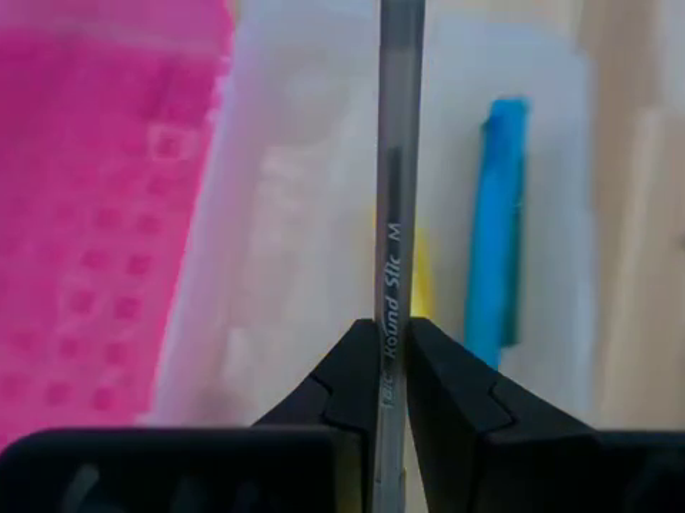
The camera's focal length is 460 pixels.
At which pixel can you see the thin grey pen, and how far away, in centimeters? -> <396, 187>, 9.0 cm
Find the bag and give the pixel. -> The camera can't see the bag from here.
